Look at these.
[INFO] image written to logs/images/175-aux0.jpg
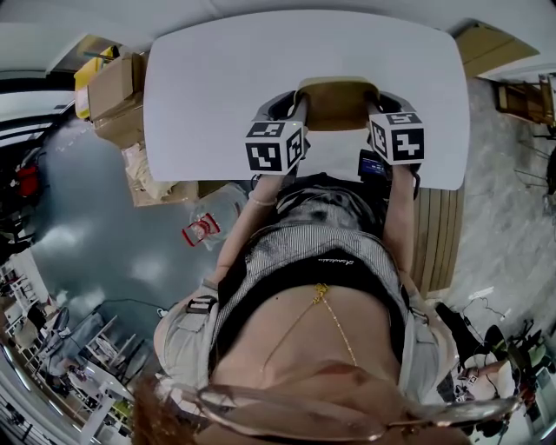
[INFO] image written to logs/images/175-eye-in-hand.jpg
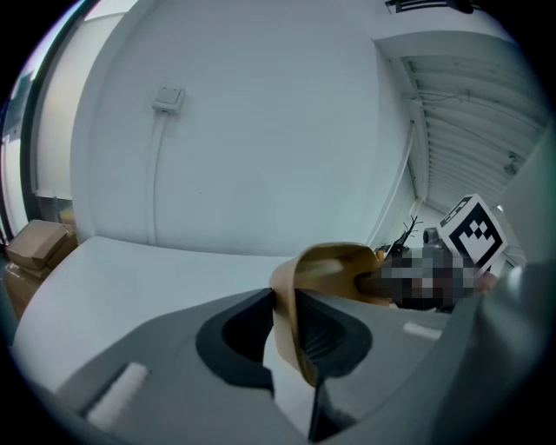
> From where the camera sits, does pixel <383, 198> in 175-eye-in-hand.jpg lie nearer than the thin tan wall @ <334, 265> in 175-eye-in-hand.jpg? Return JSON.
{"estimate": false}
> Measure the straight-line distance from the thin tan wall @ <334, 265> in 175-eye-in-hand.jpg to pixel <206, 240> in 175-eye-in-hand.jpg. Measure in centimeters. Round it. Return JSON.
{"estimate_cm": 51}
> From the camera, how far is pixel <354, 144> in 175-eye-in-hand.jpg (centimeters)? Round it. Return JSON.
{"estimate_cm": 65}
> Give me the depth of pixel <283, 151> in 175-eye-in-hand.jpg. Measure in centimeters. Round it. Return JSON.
{"estimate_cm": 49}
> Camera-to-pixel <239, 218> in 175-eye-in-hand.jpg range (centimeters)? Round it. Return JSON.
{"estimate_cm": 53}
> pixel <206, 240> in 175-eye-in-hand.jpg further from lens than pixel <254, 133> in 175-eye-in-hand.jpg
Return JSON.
{"estimate": true}
